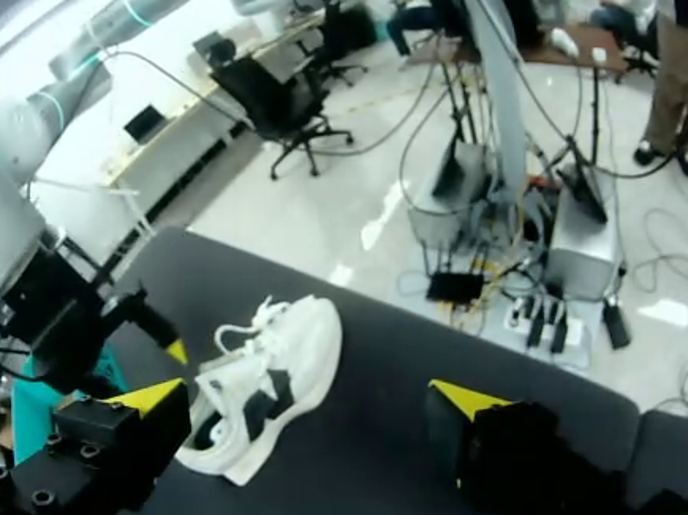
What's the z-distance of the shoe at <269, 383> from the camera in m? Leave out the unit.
0.37
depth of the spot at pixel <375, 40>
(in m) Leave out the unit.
4.03
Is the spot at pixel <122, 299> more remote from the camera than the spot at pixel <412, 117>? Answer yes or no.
no
